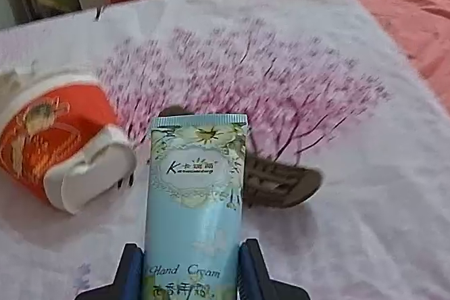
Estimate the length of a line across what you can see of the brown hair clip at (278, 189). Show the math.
Actual size: about 2.3 cm
Edge pixels: (274, 206), (285, 164)
Size in the image = sqrt((285 - 274)^2 + (206 - 164)^2) = 43 px
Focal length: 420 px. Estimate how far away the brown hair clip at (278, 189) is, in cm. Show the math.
Distance from the camera = focal length * actual size / size in the image = 420 * 2.3 / 43 = 22.5 cm
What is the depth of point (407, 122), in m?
0.241
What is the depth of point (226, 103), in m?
0.282
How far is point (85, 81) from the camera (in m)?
0.256
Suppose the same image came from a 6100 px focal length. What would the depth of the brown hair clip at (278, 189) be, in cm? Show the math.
Distance from the camera = focal length * actual size / size in the image = 6100 * 2.3 / 43 = 326.3 cm
